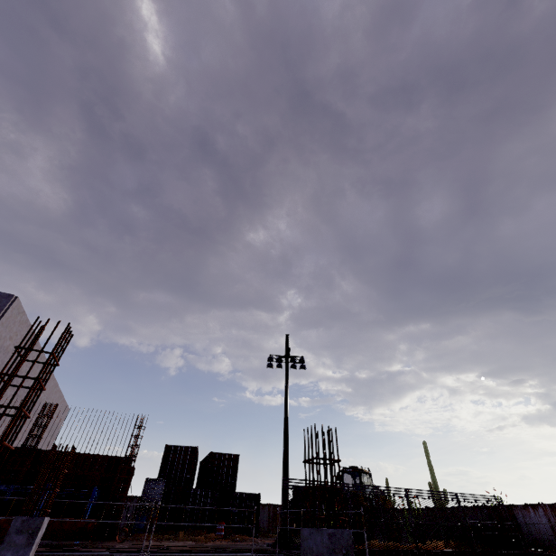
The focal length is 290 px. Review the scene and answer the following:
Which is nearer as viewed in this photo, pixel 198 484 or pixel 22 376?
pixel 22 376

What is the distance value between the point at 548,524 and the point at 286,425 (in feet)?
58.7

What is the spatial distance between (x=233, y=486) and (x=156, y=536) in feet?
29.0

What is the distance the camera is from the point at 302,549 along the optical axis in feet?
15.2

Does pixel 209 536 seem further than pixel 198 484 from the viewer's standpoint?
No

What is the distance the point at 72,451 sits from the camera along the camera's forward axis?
7.90 metres

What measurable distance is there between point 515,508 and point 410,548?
10049mm

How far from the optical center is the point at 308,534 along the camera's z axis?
15.1 ft

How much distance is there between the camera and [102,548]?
35.6 ft

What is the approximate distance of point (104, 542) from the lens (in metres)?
13.4

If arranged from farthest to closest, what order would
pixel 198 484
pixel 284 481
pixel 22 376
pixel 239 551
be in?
pixel 198 484 > pixel 284 481 > pixel 239 551 > pixel 22 376

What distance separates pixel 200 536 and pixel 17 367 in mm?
19058

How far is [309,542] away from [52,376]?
3498 cm

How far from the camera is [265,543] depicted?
15.2m

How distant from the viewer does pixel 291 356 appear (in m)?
20.7

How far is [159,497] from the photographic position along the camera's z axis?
59.6ft

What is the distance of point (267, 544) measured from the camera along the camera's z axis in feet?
46.2

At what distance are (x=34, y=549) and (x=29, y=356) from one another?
2215 cm

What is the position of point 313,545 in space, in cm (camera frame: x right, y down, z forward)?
(54, 406, 441)

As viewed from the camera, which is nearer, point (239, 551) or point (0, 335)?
point (239, 551)

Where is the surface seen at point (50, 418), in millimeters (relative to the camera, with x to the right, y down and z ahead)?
(-12683, 7859, 16265)

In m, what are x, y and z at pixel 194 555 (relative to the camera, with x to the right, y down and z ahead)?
(-2.98, 9.96, 10.46)

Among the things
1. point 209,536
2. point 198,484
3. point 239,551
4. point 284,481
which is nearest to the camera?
point 239,551
